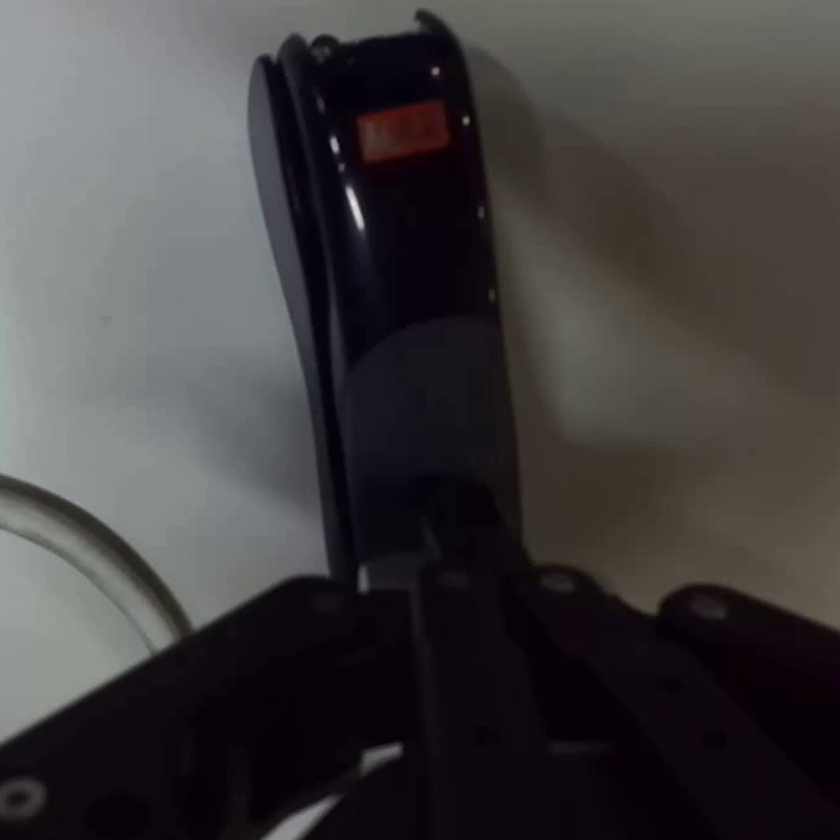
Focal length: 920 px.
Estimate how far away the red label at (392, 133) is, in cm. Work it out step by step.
Real span ≈ 1.6 cm
Endpoints: (359, 140), (448, 123)
Span in pixels = √((448 − 359)² + (140 − 123)²) = 91 px
Depth = focal length × real span ÷ span in pixels = 920 × 1.6 ÷ 91 = 16.2 cm
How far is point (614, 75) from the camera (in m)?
0.20
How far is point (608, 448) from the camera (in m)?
0.23
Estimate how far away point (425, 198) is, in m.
0.16
